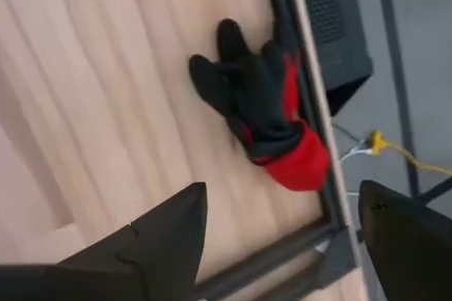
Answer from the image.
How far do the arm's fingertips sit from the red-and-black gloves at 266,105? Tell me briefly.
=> Close to 19.4cm.
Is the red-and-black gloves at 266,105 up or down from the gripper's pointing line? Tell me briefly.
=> Move the gripper down.
